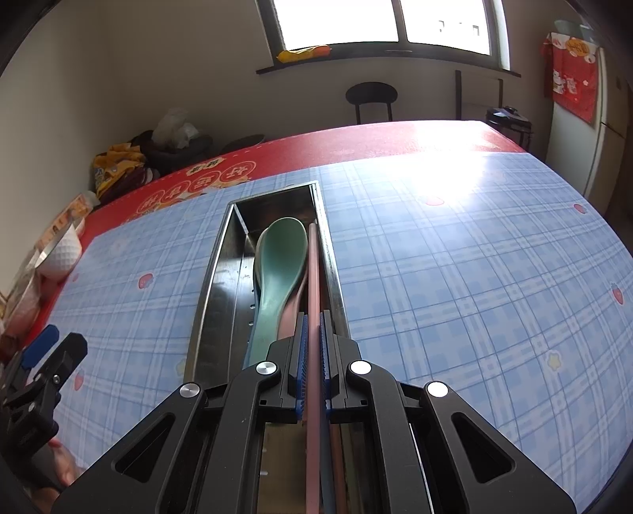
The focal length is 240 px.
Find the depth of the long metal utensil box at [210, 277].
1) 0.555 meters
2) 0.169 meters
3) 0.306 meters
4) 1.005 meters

2

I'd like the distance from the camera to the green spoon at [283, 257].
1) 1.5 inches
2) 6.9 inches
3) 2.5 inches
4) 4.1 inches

2

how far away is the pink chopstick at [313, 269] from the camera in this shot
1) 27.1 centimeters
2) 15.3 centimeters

2

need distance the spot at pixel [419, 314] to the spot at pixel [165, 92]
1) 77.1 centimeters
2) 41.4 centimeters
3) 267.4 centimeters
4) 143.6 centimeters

4

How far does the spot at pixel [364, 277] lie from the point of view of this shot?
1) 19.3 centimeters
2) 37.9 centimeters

1

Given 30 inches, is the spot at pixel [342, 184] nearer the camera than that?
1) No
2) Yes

2

